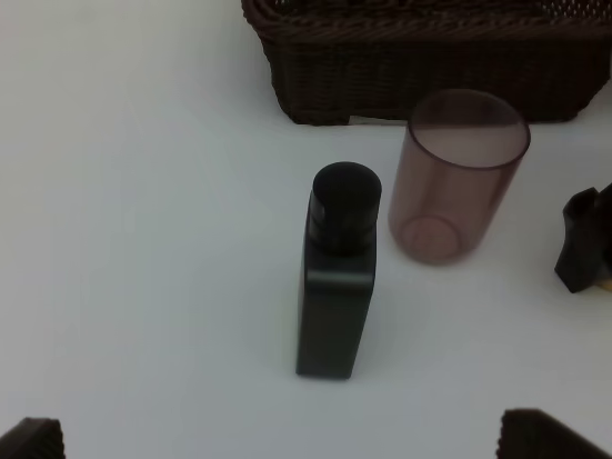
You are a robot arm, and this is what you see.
**Question:** If the mauve cup and the dark pump bottle near 339,239 traded places, would the mauve cup then be on the left or right of the dark pump bottle near 339,239 in the photo?
**Answer:** left

**Question:** To bring the mauve cup within the gripper's grasp, should the gripper travel toward the camera image's right side?
**Answer:** yes

